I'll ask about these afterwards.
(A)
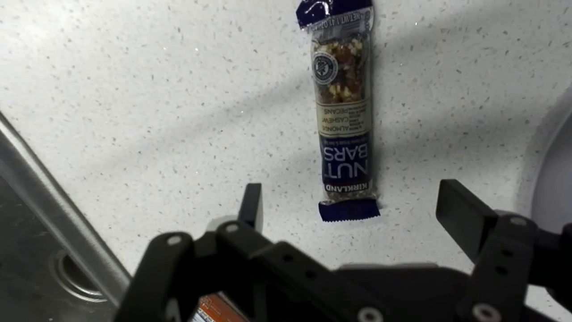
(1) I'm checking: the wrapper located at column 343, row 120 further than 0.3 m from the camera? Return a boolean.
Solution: false
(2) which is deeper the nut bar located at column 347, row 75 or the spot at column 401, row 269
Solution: The more distant is the nut bar located at column 347, row 75.
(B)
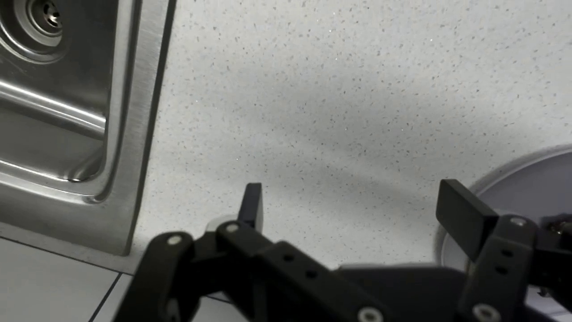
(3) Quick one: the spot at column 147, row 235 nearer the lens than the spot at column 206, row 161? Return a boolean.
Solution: false
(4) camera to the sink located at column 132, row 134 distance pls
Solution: About 0.354 m.
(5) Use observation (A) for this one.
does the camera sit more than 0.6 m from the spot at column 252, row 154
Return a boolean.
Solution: false
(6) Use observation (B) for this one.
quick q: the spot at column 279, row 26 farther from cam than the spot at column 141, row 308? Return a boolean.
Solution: true
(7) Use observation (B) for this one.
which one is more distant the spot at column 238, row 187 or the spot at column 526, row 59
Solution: Looks like the spot at column 238, row 187.
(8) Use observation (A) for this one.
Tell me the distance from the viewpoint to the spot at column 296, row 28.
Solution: Its depth is about 0.210 m.
